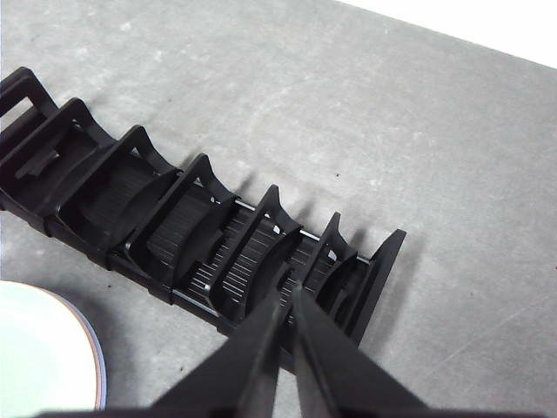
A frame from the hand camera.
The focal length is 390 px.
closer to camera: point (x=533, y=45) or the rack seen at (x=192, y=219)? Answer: It looks like the rack seen at (x=192, y=219) is nearer.
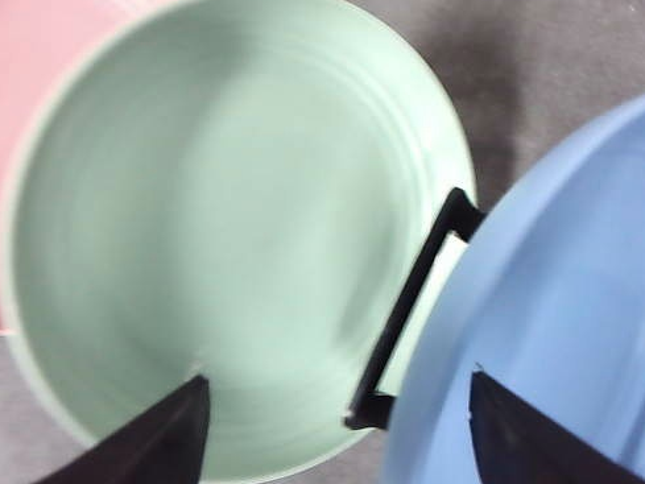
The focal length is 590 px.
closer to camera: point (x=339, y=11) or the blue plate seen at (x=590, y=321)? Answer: It looks like the blue plate seen at (x=590, y=321) is nearer.
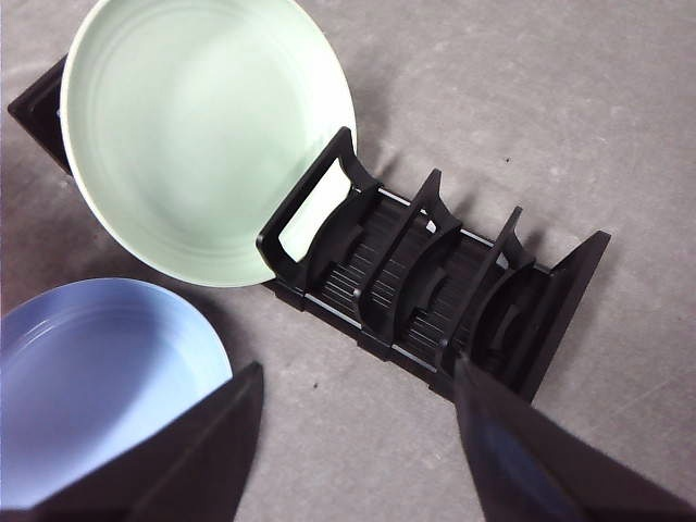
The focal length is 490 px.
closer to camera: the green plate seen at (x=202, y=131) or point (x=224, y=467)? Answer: It looks like point (x=224, y=467) is nearer.
